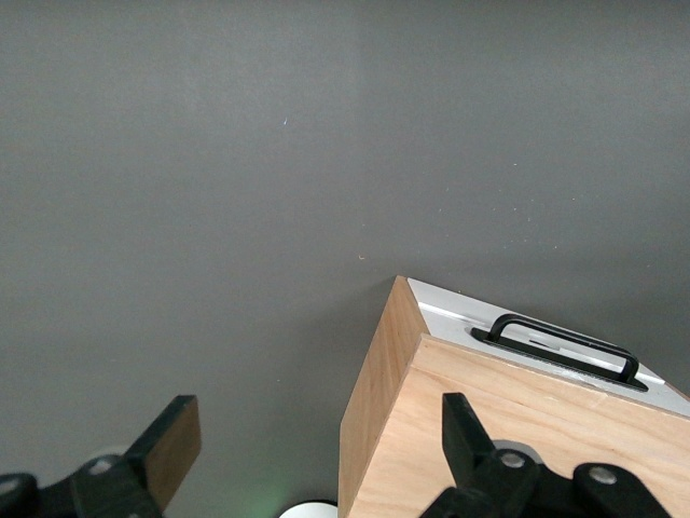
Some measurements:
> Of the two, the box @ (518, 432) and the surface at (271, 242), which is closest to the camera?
the box @ (518, 432)
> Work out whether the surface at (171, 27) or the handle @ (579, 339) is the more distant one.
the surface at (171, 27)
